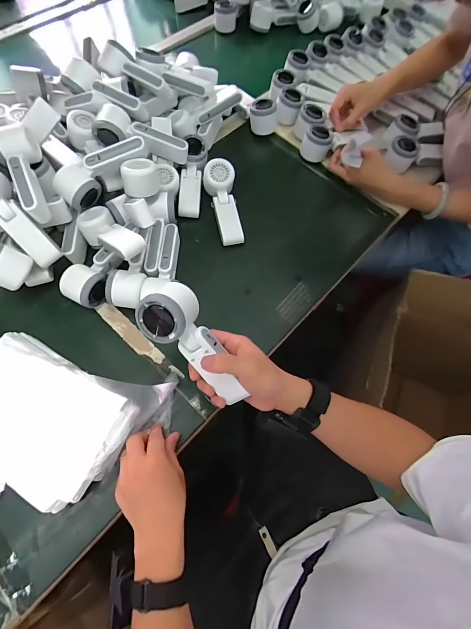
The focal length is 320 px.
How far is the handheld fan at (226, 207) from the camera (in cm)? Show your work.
Edge pixels: (216, 158), (228, 246)
Real span ≈ 16.6 cm
Span in the image = sqrt((228 - 216)^2 + (246 - 158)^2) = 89 px
Depth = focal length * real span / span in the image = 320 * 16.6 / 89 = 59.7 cm
